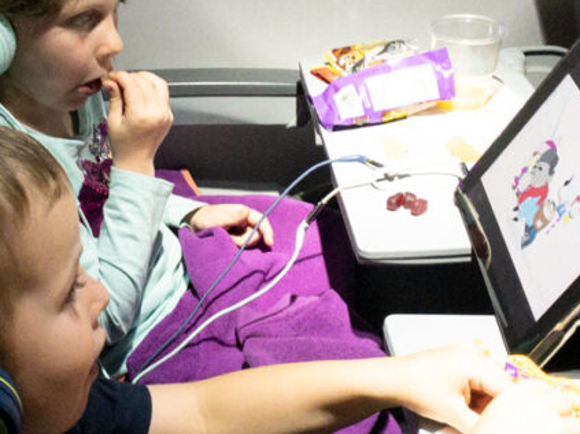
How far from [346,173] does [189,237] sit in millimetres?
282

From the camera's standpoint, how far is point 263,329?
1497 mm

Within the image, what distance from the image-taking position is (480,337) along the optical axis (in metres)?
1.24

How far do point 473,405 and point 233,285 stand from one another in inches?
23.5

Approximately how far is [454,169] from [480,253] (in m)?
0.29

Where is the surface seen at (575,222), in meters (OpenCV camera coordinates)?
(0.31, 0.00, 1.17)

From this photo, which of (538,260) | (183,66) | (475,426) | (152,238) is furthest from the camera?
(183,66)

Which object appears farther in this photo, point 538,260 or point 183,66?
point 183,66

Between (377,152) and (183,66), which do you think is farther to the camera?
(183,66)

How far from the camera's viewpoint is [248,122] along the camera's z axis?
225cm

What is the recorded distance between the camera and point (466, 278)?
6.73 ft

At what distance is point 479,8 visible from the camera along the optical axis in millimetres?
2436

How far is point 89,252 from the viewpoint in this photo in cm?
138

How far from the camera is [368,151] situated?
1.74 m

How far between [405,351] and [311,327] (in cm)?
33

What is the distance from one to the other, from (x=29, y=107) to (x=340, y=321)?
57 centimetres

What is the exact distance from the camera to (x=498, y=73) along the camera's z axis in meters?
2.03

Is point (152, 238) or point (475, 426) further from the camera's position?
point (152, 238)

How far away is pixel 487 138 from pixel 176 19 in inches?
36.4

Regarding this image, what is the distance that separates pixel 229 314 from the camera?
1.55 metres

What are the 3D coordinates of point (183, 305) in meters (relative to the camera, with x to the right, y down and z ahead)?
(-0.16, 0.14, 1.56)

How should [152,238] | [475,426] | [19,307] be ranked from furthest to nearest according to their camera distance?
[152,238], [475,426], [19,307]

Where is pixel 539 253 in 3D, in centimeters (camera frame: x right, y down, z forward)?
(28, 4, 121)
